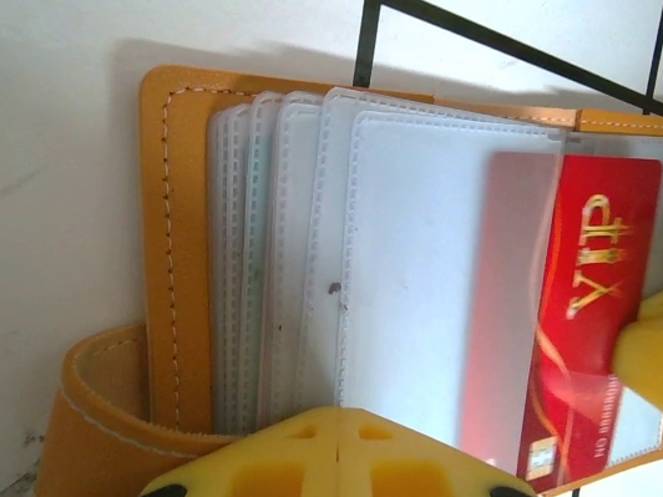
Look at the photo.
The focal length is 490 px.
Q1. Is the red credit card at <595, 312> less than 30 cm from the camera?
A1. yes

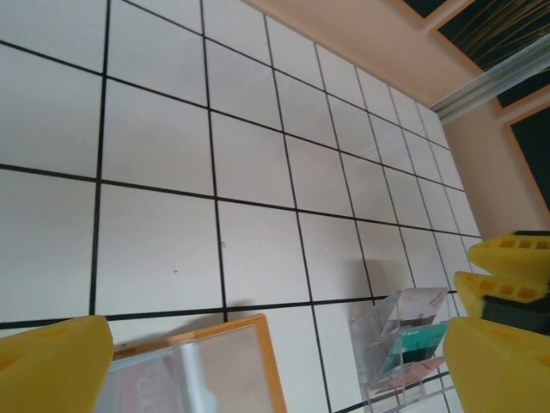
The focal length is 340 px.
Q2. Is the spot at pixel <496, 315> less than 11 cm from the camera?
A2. no

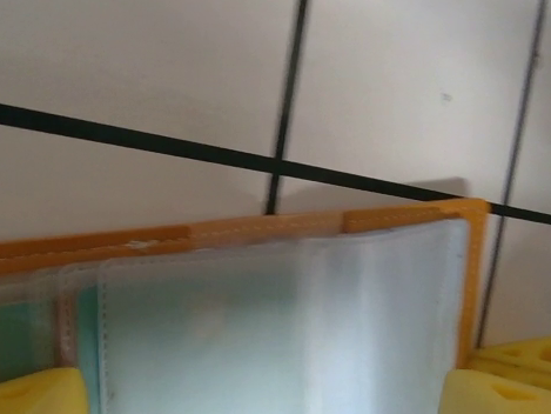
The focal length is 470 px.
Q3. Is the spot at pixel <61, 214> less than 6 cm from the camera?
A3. no

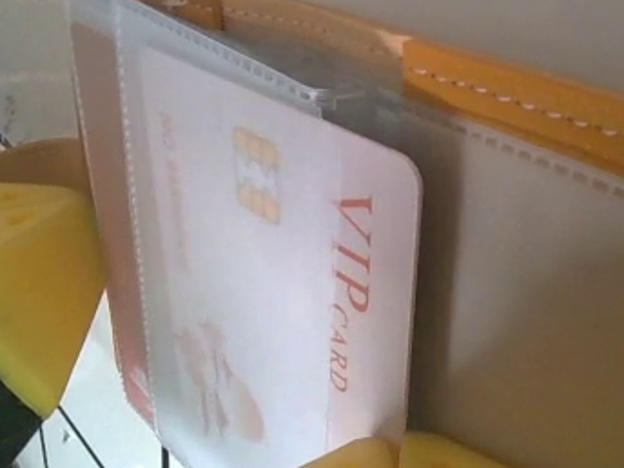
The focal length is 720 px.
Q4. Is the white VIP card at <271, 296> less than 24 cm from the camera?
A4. yes

